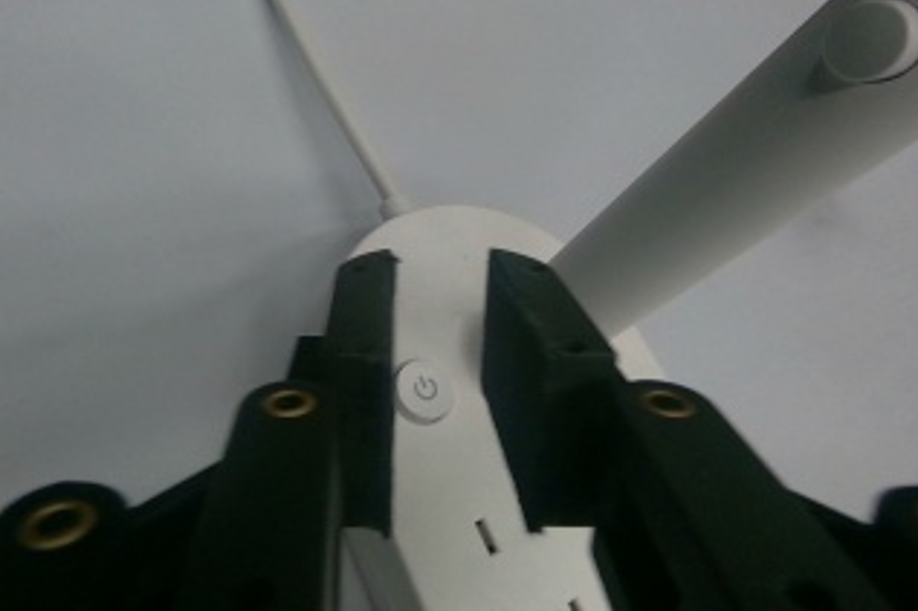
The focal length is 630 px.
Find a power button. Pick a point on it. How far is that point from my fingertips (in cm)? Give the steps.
Where the fingertips would meet: at (436, 305), depth: about 11.4 cm
Power button: at (421, 386), depth: about 15.5 cm
Forward = object depth - fingertip depth = 15.5 - 11.4 = 4.1 cm
Right of the fingertips: about 0.0 cm
Down from the fingertips: about 2.3 cm
Straight-line distance = sqrt(forward^2 + right^2 + down^2) = sqrt(4.1^2 + 0.0^2 + 2.3^2) = 4.7 cm
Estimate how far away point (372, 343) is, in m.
0.09
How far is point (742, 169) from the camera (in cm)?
9.4
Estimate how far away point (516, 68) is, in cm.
28.9
